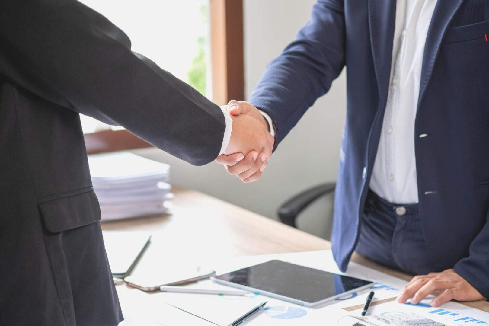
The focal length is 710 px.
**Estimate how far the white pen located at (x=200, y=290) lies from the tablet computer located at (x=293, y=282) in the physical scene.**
~6.2 inches

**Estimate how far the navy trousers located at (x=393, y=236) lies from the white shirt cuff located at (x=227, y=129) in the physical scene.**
~15.9 inches

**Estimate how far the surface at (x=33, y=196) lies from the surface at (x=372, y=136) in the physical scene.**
~24.7 inches

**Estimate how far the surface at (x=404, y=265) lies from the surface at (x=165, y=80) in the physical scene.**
~23.3 inches

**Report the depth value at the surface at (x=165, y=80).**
Roughly 38.2 inches from the viewpoint.

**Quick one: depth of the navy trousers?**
I'd say 50.7 inches.

